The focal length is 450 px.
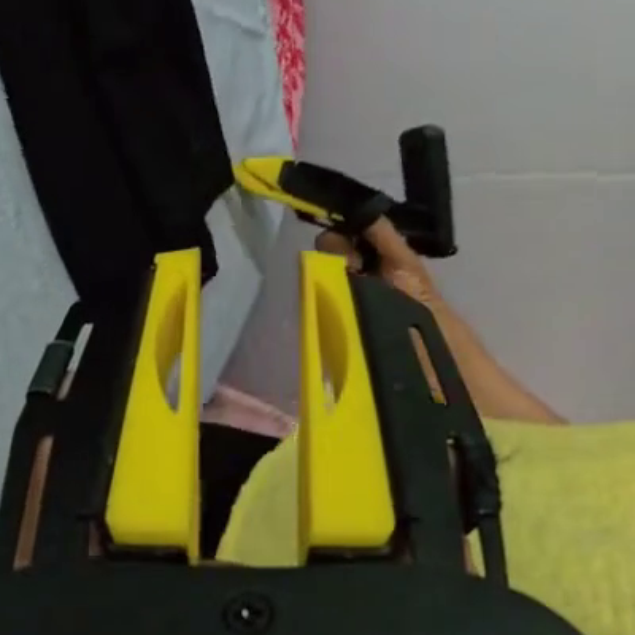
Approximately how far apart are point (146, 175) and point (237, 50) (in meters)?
0.248

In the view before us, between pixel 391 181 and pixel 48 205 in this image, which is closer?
pixel 48 205

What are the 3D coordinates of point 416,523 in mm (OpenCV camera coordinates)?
(17, 33, 68)

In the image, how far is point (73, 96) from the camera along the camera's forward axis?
199mm

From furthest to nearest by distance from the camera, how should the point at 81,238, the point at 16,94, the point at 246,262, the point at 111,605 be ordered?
the point at 246,262, the point at 81,238, the point at 16,94, the point at 111,605

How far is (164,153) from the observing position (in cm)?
28.7

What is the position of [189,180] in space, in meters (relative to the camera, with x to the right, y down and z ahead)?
(-0.098, -0.106, 0.322)

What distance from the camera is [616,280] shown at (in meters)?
0.971

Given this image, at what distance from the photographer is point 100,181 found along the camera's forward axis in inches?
8.97

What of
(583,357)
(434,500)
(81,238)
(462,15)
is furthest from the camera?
(583,357)

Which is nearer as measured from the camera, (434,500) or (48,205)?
(434,500)

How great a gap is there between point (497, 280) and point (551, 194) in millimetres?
242

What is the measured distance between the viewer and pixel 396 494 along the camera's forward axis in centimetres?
7.3

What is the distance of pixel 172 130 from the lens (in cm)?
29.3

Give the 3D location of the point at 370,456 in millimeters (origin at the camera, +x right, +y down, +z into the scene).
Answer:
(10, 24, 77)

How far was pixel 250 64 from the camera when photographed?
0.459 meters

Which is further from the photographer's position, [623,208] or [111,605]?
[623,208]

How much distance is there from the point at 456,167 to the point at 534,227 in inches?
9.17

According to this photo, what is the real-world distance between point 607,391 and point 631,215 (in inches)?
20.45

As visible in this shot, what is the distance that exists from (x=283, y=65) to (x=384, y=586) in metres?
0.679

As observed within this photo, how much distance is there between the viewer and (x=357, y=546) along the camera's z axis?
6.7 centimetres

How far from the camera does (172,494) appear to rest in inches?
2.64

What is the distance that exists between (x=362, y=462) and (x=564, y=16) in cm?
101.0
